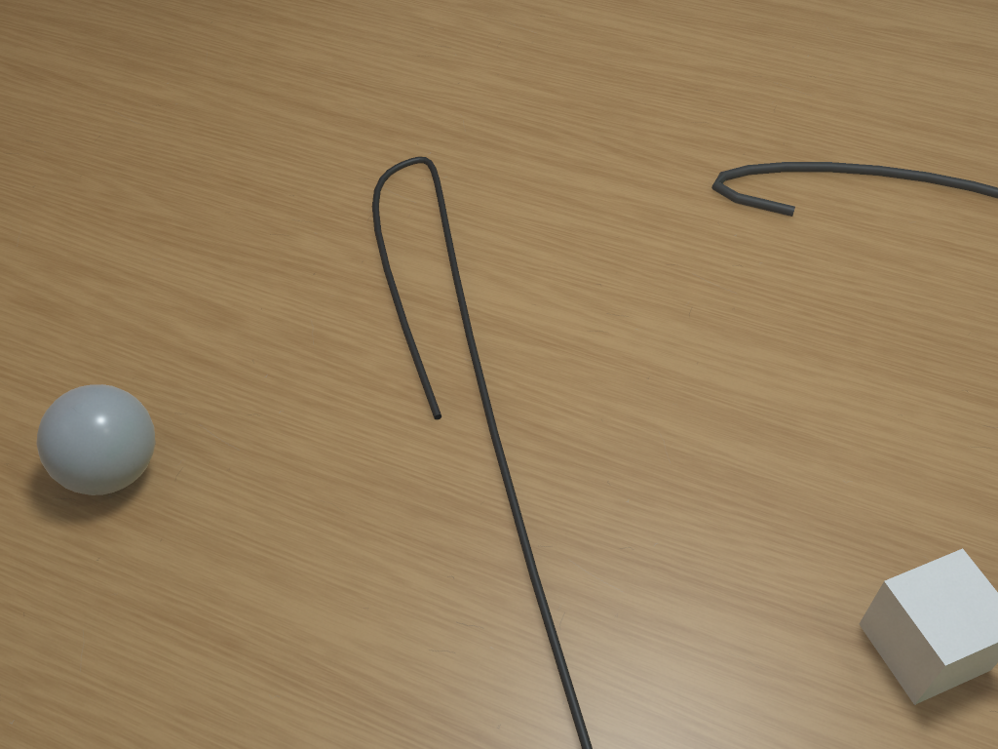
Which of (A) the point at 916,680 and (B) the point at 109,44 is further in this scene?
(B) the point at 109,44

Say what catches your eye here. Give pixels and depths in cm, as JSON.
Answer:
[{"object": "cube", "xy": [936, 625], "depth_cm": 32.9}]

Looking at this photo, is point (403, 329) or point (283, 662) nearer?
point (283, 662)

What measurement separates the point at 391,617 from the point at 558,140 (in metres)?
0.281

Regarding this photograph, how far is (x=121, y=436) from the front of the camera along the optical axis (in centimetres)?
37.7

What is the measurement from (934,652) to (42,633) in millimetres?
303

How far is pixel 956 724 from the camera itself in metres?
0.341

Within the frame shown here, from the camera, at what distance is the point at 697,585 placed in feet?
1.228

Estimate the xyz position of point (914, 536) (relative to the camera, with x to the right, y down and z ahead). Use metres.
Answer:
(0.157, 0.061, 0.386)

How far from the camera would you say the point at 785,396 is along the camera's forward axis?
43.0 centimetres

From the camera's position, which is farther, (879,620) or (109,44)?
(109,44)

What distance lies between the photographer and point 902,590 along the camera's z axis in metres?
0.337

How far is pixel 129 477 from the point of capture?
0.386 m

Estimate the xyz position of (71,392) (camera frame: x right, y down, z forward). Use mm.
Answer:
(-160, 7, 383)

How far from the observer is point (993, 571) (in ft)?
1.236

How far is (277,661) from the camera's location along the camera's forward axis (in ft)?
1.171

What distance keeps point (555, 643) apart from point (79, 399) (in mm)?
195
